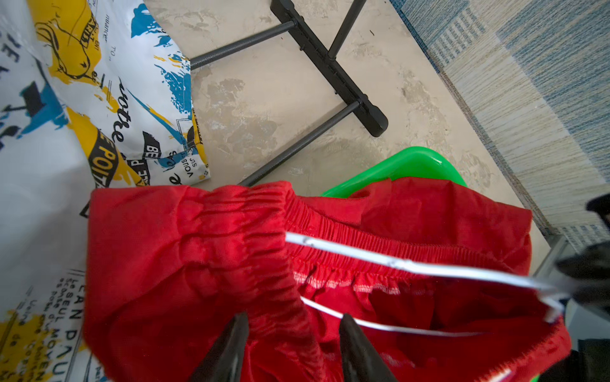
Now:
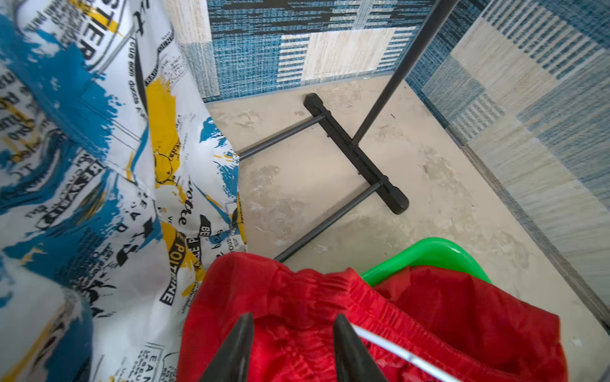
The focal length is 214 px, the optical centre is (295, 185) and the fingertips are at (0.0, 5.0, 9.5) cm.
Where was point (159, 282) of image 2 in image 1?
[74, 189]
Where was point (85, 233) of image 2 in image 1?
out of view
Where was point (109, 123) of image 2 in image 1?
out of view
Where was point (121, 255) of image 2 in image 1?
out of view
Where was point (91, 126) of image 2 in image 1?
out of view
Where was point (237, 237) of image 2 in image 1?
[195, 157]
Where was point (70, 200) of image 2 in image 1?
out of view
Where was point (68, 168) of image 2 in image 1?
out of view
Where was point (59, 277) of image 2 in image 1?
out of view
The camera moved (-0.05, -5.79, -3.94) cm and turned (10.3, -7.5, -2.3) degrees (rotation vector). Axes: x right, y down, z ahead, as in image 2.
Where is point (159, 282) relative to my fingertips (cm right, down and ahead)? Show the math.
In image 1: (74, 189)
Lens distortion: small, but non-square pixels can throw off triangulation
Depth by eye ≈ 18.8 cm
Right of the camera ≈ -11.9 cm
Down from the camera ≈ 8.0 cm
Offset = (right, down, depth) − fingertips = (-11.9, 8.0, 18.8) − (0.0, 5.0, 9.5) = (-11.9, 3.0, 9.3) cm
Between the fingers? no
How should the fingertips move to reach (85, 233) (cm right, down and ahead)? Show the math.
In image 1: out of view, so can't triangulate
Depth by eye ≈ 13.7 cm
Right of the camera ≈ -13.4 cm
Down from the camera ≈ 2.9 cm
Offset = (right, down, depth) − fingertips = (-13.4, 2.9, 13.7) − (0.0, 5.0, 9.5) = (-13.4, -2.1, 4.2) cm
Between the fingers? no
